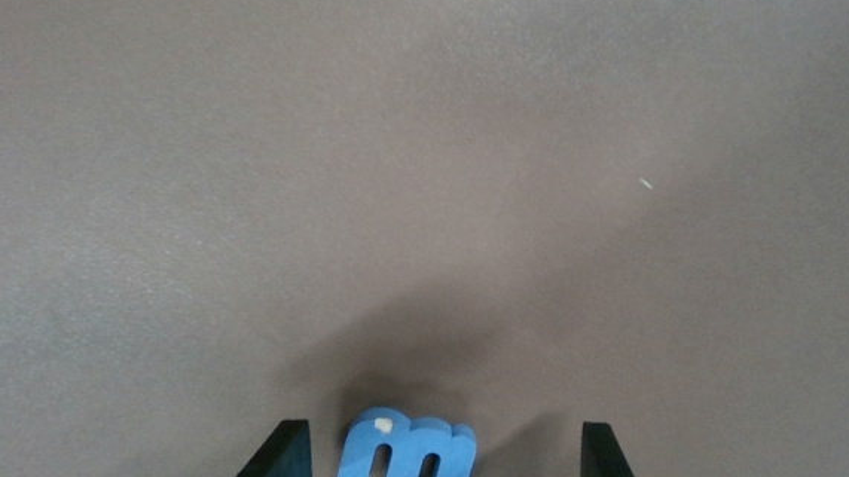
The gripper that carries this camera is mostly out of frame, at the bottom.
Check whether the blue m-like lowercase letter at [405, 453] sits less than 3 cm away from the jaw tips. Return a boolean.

True

